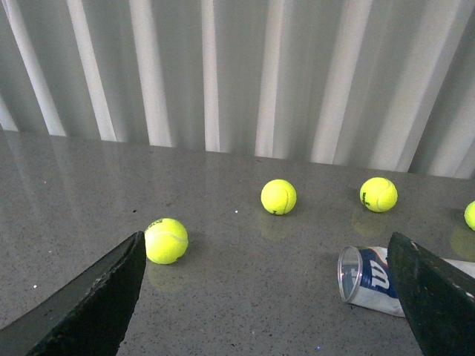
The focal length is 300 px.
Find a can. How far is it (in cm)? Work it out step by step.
Location: (365, 281)
Endpoints: (371, 247), (371, 308)
Apparent size = 308 - 247 = 61 px
Physical size ≈ 7.8 cm
Distance = focal length * physical size / apparent size = 300 * 7.8 / 61 = 38.4 cm
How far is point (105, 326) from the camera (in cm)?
7.5
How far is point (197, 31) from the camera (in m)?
0.638
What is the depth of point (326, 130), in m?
0.711
